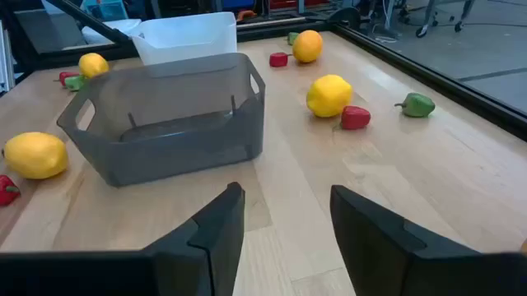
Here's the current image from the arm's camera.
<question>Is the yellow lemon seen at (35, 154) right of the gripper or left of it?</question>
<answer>Left.</answer>
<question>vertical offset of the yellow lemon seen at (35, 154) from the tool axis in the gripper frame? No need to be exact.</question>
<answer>Down 5 centimetres.</answer>
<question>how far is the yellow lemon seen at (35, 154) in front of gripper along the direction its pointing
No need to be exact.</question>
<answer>16 centimetres.</answer>
